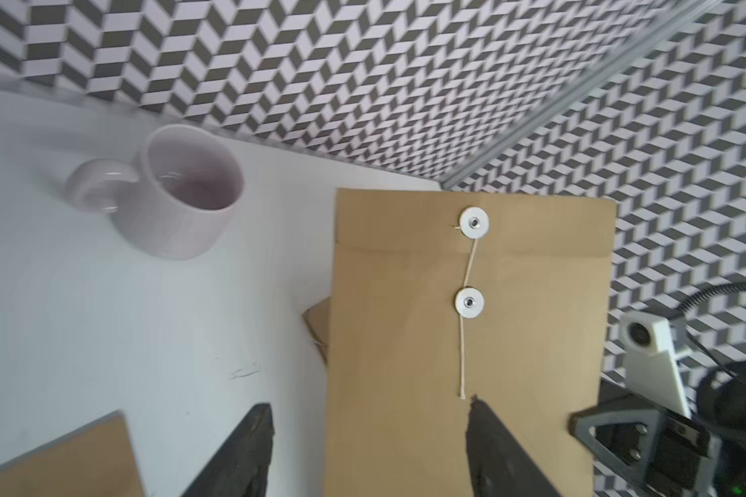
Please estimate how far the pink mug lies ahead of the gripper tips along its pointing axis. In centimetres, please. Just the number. 20.4
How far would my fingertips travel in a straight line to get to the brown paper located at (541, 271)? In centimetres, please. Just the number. 21.6
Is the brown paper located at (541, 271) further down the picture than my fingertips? no
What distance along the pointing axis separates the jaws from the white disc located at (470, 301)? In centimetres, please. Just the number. 14.3
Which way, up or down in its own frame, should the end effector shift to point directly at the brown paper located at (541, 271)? down
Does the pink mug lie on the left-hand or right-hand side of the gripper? left
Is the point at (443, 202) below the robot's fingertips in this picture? no
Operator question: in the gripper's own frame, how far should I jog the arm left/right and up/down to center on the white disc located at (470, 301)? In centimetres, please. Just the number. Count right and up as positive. 9.0, -8.3
